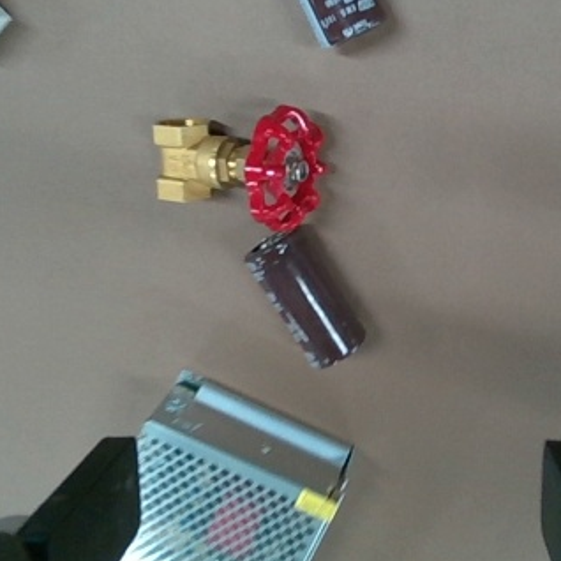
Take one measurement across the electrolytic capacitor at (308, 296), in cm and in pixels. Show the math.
Physical span ≈ 3.1 cm
Edges: (279, 311), (337, 282)
Span in pixels = √((337 - 279)² + (311 - 282)²) = 65 px
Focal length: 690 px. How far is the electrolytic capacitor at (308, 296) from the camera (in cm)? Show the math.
Distance = focal length · physical span / span in pixels = 690 · 3.1 / 65 = 32.9 cm
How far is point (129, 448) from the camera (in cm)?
14.4
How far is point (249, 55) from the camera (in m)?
0.303
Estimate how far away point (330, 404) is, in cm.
34.8
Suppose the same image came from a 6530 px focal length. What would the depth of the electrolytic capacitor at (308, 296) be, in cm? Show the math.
Distance = focal length · physical span / span in pixels = 6530 · 3.1 / 65 = 311.4 cm
